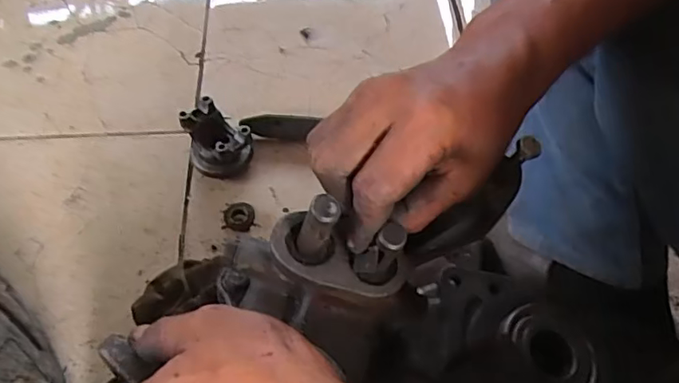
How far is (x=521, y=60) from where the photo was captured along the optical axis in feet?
0.981

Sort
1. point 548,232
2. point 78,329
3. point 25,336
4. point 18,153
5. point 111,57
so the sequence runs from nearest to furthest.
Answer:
point 25,336
point 548,232
point 78,329
point 18,153
point 111,57

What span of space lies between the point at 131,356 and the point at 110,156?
0.523 m

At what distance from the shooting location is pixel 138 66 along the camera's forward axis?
83.8 cm

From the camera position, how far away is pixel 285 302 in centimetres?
35.0

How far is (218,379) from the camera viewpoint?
22.8 centimetres

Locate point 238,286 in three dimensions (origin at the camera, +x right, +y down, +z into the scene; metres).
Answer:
(-0.069, 0.066, 0.391)

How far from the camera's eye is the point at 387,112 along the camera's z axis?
0.274 meters

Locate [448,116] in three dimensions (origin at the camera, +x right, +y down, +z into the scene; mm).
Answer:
(51, -35, 267)

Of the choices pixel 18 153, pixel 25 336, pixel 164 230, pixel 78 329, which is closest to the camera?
pixel 25 336

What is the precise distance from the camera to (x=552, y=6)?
0.307 metres

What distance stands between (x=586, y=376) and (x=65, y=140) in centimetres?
68.7

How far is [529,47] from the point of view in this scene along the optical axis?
300mm

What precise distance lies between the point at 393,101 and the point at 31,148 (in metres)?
0.658

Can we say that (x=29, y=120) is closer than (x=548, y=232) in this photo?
No

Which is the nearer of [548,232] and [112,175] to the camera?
[548,232]

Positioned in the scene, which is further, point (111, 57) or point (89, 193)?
point (111, 57)

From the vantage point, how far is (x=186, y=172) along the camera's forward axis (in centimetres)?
74.4

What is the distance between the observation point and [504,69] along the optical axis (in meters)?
0.295

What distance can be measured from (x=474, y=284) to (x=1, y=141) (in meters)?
0.663

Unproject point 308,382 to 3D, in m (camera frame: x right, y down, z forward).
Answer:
(-0.012, 0.074, 0.220)

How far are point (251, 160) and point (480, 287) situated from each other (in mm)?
375

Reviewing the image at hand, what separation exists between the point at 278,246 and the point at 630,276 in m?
0.350
